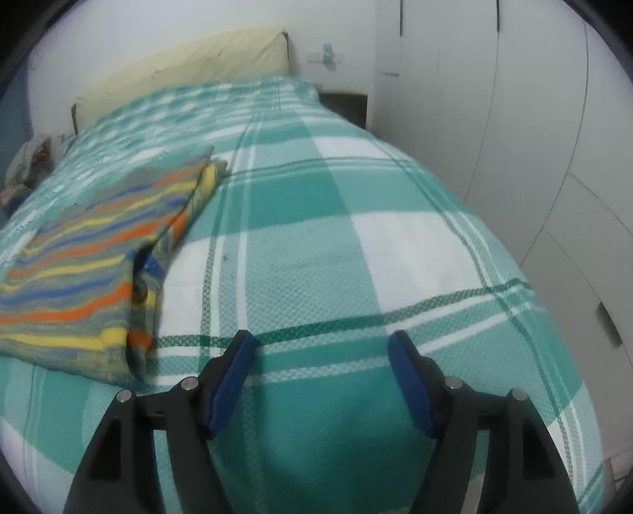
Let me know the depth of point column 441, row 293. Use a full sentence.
Point column 441, row 293 appears at a camera distance of 12.7 centimeters.
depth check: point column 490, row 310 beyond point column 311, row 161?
no
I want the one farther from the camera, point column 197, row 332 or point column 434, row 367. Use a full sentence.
Of point column 197, row 332 and point column 434, row 367, the camera is farther from point column 197, row 332.
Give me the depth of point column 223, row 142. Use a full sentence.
The distance from the camera to point column 223, row 142 is 31.1 centimeters.
